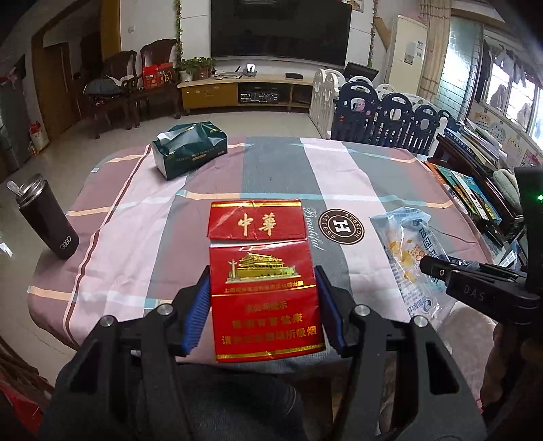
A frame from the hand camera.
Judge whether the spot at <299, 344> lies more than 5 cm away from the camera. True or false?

True.

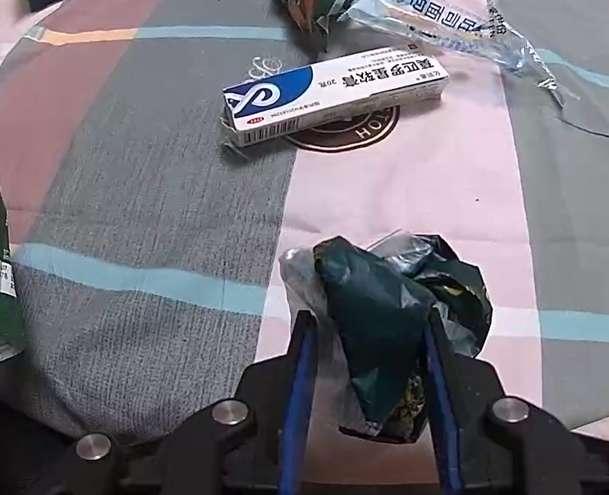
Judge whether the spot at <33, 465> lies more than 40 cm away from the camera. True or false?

False.

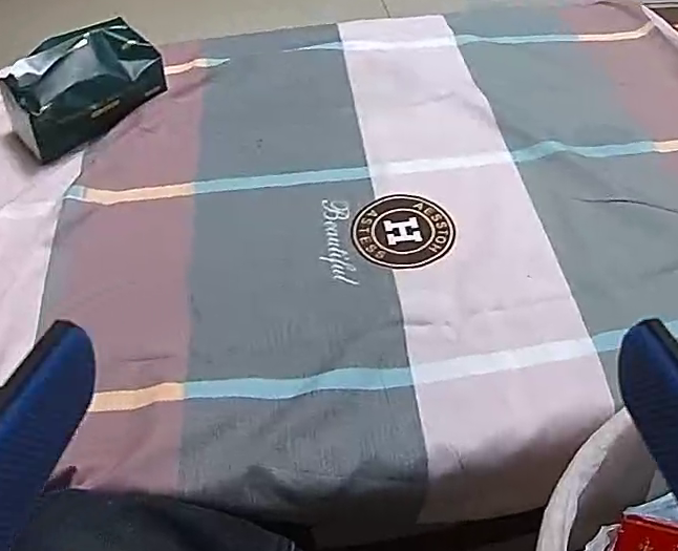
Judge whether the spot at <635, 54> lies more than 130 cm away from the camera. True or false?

False.

